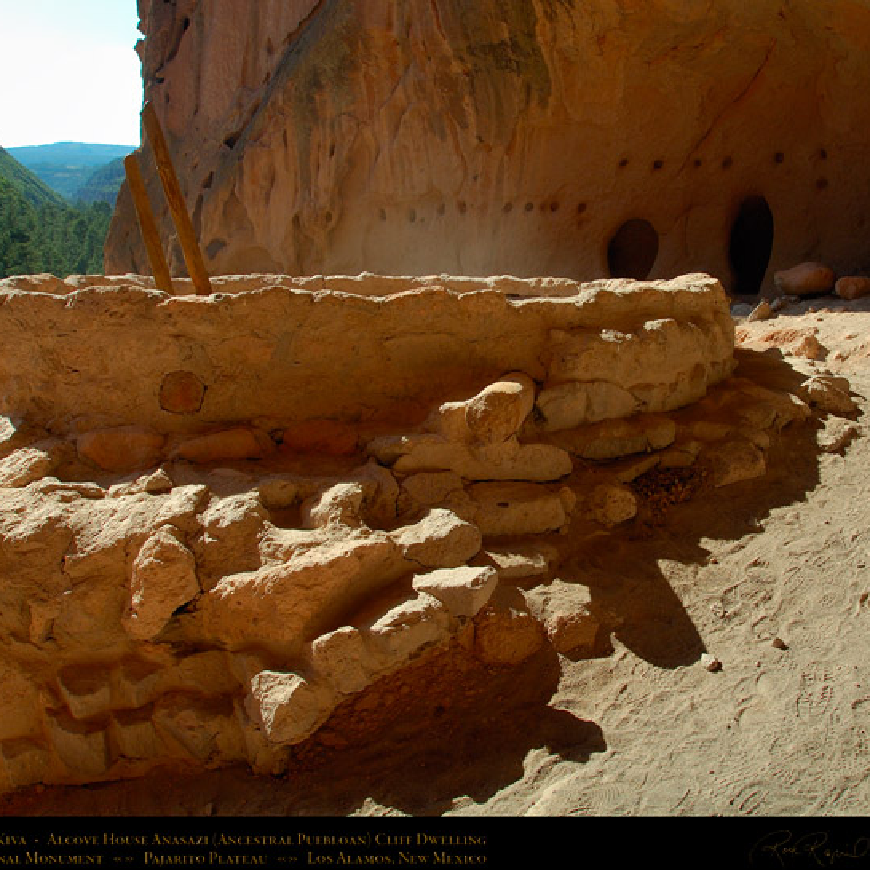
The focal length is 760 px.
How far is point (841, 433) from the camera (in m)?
3.301
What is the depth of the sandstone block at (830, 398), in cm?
350.2
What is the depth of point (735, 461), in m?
3.092
